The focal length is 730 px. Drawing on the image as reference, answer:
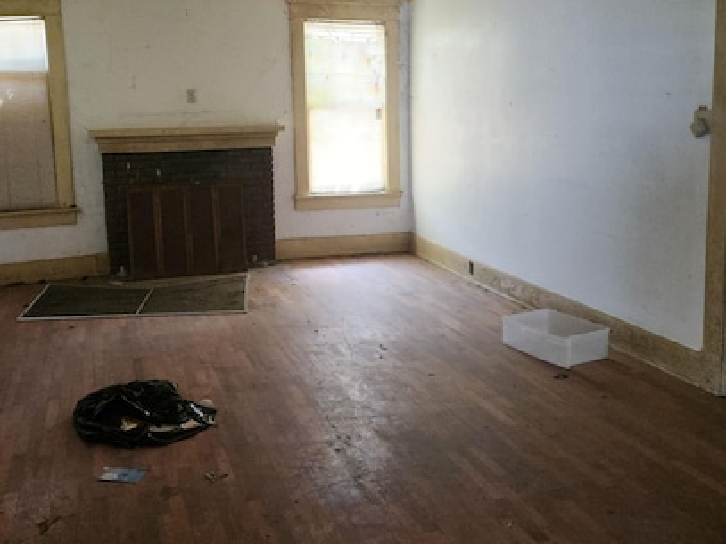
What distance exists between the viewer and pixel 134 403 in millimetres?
3587

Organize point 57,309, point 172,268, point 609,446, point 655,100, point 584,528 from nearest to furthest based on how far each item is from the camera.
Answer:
point 584,528 → point 609,446 → point 655,100 → point 57,309 → point 172,268

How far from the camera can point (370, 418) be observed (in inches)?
142

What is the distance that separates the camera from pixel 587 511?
2834 mm

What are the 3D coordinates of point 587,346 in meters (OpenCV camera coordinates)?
(1.29, 0.42, 4.35)

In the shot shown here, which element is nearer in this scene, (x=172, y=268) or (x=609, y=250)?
(x=609, y=250)

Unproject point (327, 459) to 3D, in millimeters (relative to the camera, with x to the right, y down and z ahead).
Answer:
(-158, 801, 3211)

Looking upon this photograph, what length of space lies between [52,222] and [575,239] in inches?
171

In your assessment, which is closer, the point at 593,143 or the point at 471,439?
the point at 471,439

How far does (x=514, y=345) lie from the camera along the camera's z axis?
462 cm

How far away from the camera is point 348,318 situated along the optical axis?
525 cm

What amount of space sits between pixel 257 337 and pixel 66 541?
2314 mm

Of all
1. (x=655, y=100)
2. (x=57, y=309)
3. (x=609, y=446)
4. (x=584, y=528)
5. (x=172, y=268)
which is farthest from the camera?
(x=172, y=268)

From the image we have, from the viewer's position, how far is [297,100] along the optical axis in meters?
6.74

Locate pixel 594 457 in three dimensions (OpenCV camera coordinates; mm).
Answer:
(980, 781, 3250)

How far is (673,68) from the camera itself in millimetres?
3899

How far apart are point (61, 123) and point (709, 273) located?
5069 millimetres

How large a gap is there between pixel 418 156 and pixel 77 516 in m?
5.06

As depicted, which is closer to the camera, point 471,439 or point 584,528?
point 584,528

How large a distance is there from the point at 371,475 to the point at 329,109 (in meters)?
4.52

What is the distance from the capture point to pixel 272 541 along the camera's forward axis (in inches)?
103

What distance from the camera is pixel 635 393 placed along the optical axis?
3.91 metres

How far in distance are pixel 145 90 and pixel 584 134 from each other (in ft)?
12.5
